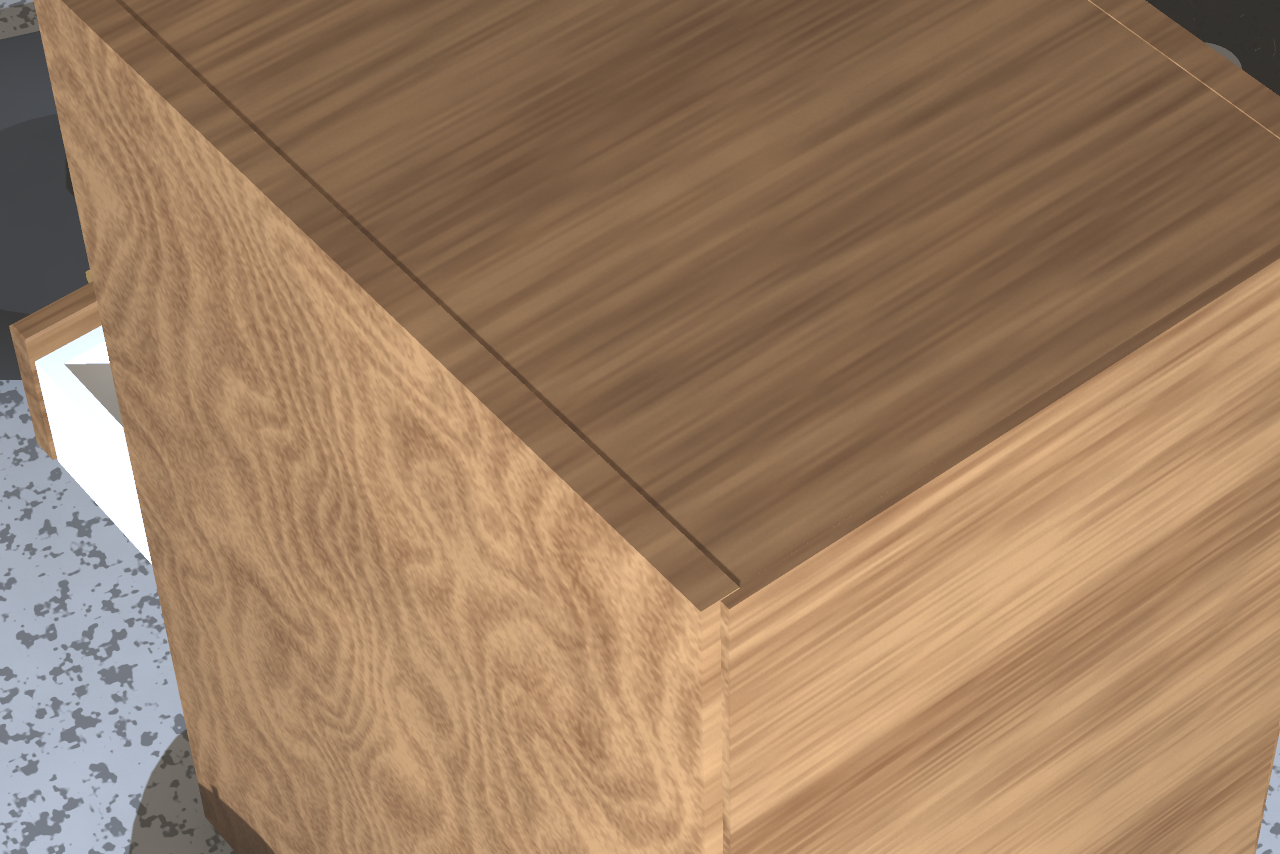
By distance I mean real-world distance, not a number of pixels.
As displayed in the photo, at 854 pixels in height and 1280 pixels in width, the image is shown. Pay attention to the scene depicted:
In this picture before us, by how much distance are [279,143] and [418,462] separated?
9.9cm

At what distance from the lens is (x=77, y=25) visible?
3.183 feet

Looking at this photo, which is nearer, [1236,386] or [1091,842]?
[1236,386]

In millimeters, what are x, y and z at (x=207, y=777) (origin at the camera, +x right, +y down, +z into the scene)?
(-166, 135, 1269)

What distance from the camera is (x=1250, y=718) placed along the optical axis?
41.86 inches

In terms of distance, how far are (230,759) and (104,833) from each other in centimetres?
9.6

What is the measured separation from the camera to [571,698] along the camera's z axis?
910 millimetres

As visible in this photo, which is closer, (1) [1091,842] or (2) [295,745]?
(1) [1091,842]

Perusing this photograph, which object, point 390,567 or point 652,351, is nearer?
point 652,351

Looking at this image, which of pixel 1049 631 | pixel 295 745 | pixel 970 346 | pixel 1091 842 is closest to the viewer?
pixel 970 346

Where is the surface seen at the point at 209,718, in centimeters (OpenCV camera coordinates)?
(-16.0, 10.8, 122.5)

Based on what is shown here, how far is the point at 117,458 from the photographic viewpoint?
1.23 m

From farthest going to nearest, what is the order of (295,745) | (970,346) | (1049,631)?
(295,745)
(1049,631)
(970,346)

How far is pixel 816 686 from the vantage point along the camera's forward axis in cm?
86.3

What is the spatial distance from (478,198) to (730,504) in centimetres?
13.2

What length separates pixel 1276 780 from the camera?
4.268ft

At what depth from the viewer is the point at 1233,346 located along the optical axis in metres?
0.90

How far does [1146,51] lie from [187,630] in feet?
1.43

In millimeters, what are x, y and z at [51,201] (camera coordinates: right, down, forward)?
(-274, -105, 1535)

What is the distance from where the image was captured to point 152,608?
4.508ft

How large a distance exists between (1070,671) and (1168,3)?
192.3 centimetres

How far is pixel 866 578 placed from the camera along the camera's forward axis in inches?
33.29

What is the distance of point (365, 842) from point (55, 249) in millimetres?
469
